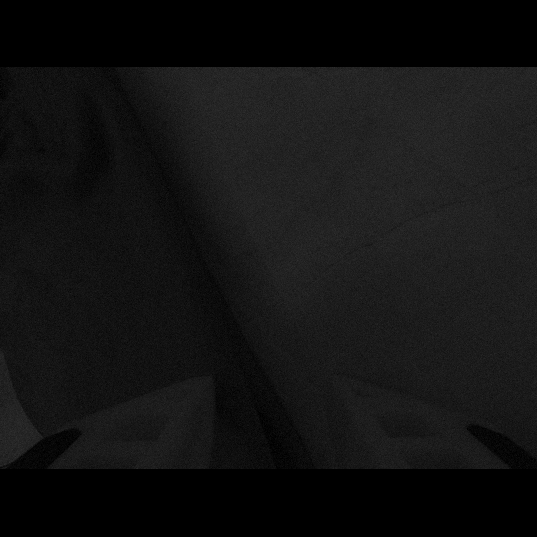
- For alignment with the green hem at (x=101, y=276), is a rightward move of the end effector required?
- No.
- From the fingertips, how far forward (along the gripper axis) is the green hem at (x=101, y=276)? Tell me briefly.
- Approximately 59 mm.
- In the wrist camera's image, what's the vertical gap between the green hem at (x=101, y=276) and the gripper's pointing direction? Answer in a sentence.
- Nudge it 6 mm up.
